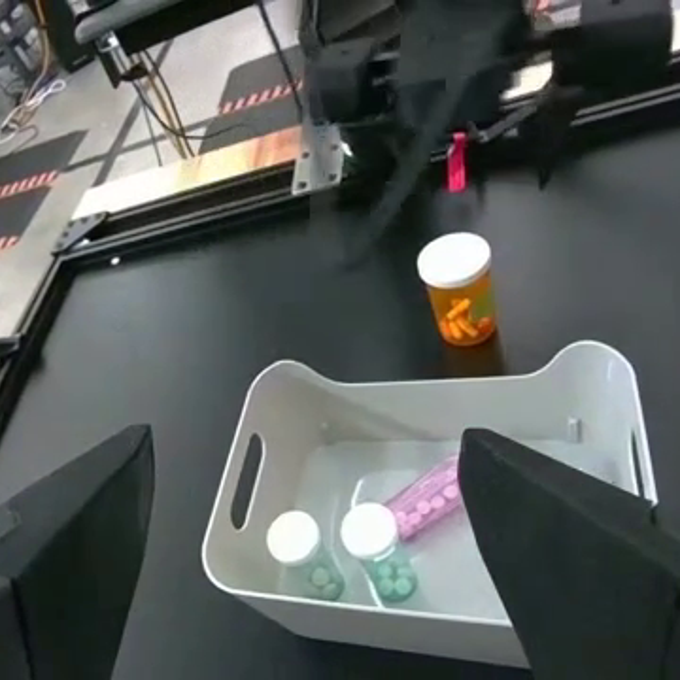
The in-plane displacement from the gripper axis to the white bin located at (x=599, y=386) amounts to 6.2 inches to the right and 2.6 inches down.
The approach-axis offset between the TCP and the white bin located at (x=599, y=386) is 7.0 inches.
